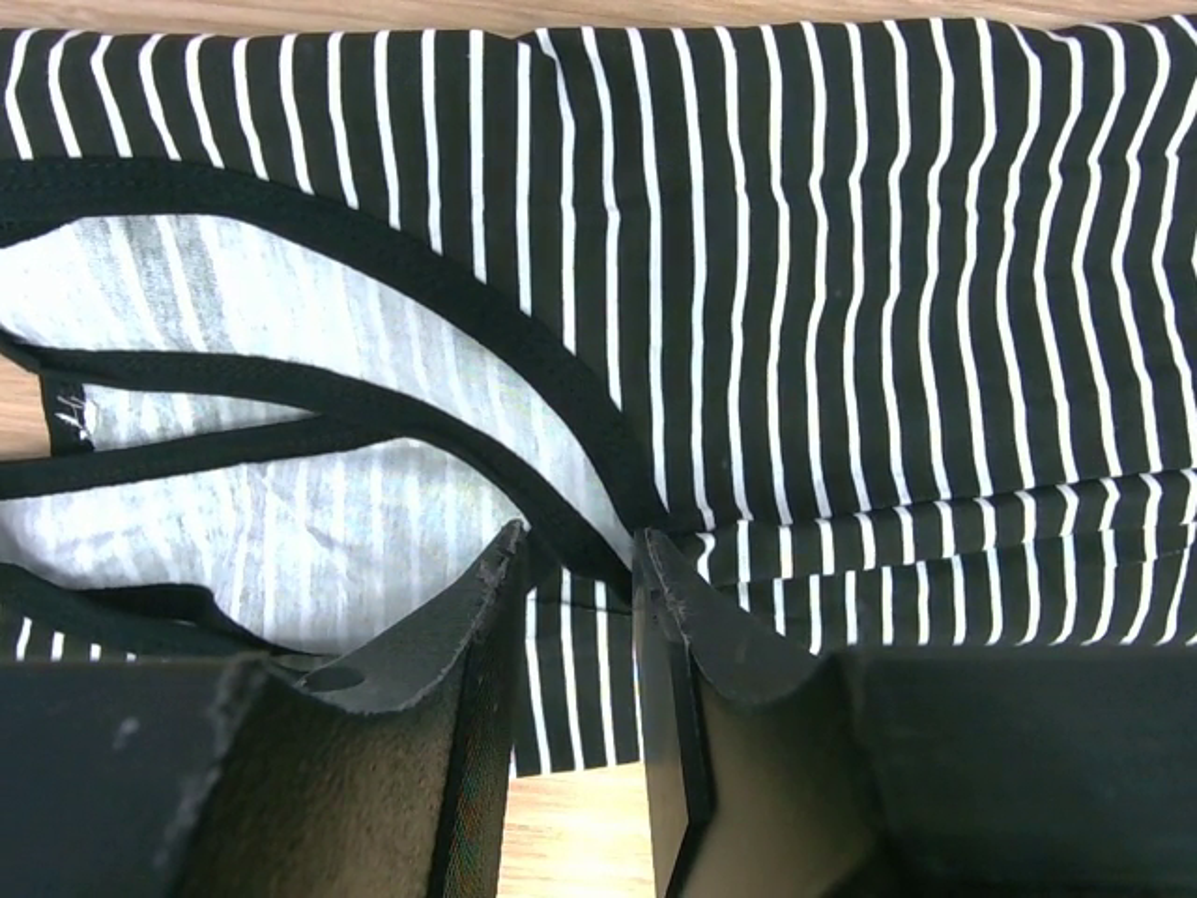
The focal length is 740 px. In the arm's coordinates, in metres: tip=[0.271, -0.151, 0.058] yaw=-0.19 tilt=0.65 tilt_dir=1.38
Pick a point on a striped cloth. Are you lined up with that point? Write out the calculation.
Striped cloth: at (870, 270)
Spot straight below the gripper: (584, 495)
Offset right in the image ≈ 0.068 m
Offset up in the image ≈ 0.055 m
Image right, in the arm's axes = (cos(yaw), sin(yaw)) = (cos(-0.19), sin(-0.19)) = (0.982, -0.189)
Image up, in the arm's axes = (-sin(yaw), cos(yaw)) = (0.189, 0.982)
Move = offset right * image right + offset up * image up = 0.068 * (0.982, -0.189) + 0.055 * (0.189, 0.982) = (0.077, 0.041) m
Target = tip + move = (0.271, -0.151) + (0.077, 0.041) = (0.348, -0.110) m
Length of the move = sqrt(0.077^2 + 0.041^2) = 0.087 m
Lined up (within 0.02 m)? 0.087 >= 0.02, so no
